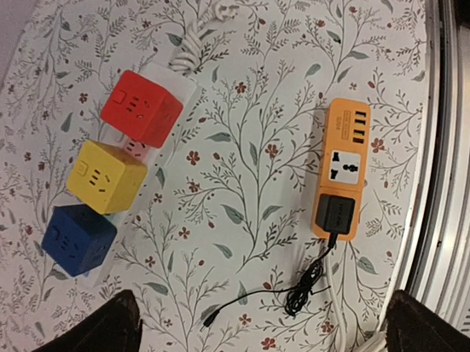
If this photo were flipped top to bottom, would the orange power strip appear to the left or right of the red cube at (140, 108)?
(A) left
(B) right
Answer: B
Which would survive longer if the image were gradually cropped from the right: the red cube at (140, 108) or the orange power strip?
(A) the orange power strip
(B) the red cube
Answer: B
